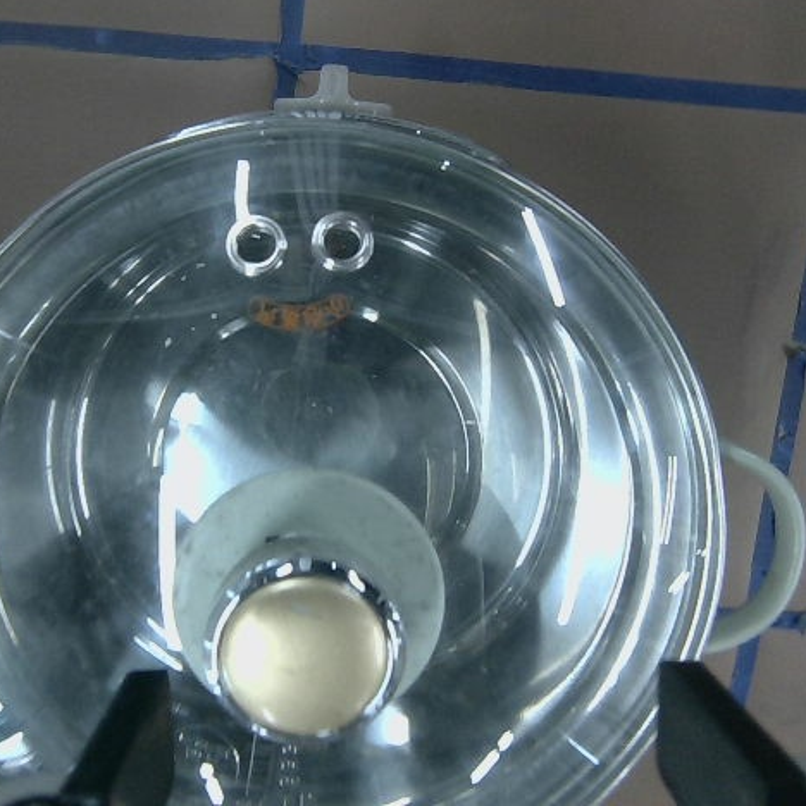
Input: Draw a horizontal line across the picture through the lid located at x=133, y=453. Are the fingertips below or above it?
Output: below
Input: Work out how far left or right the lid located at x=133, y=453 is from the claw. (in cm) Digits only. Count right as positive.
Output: -8.6
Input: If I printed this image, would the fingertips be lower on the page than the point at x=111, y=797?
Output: no
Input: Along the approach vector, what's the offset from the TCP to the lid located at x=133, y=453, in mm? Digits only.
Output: 117
